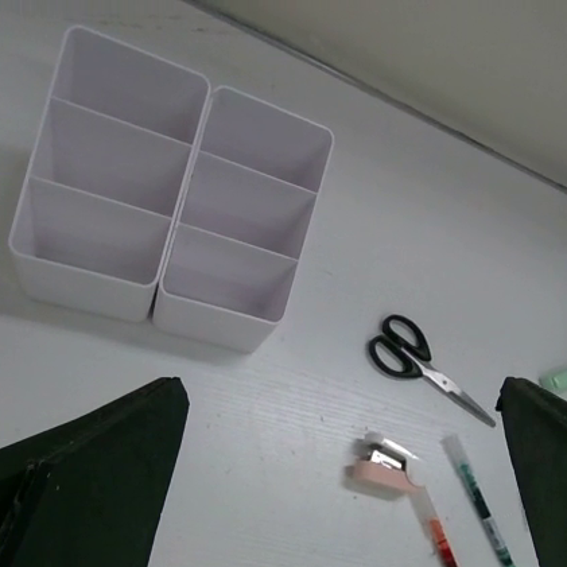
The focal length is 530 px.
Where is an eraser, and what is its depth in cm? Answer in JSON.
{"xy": [380, 470], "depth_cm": 44.5}
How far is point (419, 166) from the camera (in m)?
0.64
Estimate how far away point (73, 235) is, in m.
0.39
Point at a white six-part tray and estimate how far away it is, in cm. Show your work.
Position in the image: (217, 314)
Endpoints: (133, 321), (202, 76)
Span in pixels = sqrt((202 - 133)^2 + (321 - 76)^2) = 255 px
Real span: about 19.0 cm
Depth = focal length * real span / span in pixels = 530 * 19.0 / 255 = 39.5 cm
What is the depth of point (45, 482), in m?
0.08
